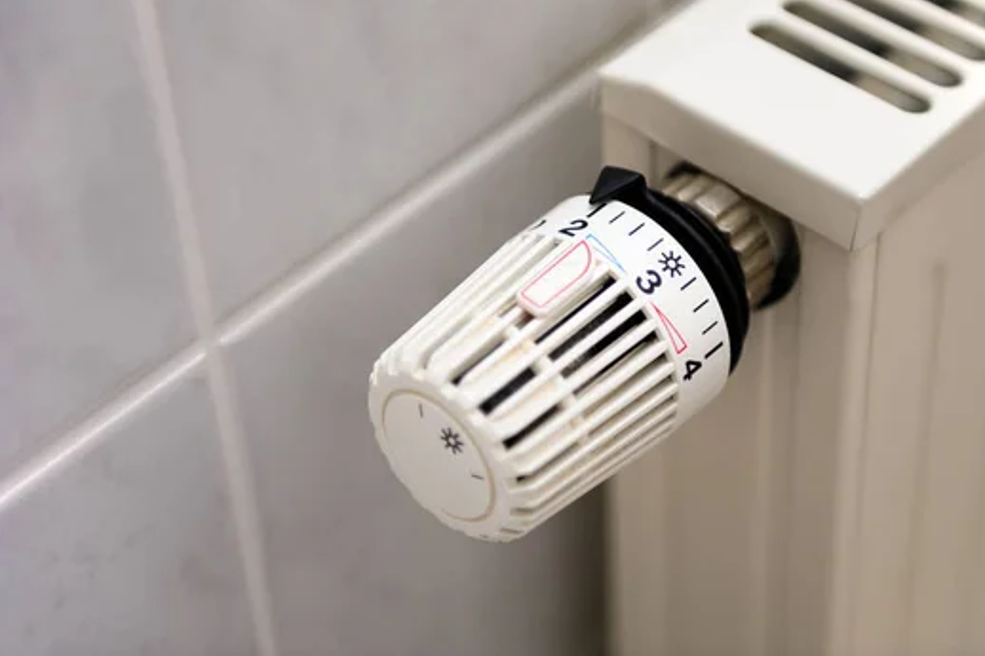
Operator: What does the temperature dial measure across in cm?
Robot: Maybe 4.8 centimeters.
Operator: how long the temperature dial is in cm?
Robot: 8.8 centimeters end to end.
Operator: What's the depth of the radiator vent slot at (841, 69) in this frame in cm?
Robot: 50.9 centimeters, roughly.
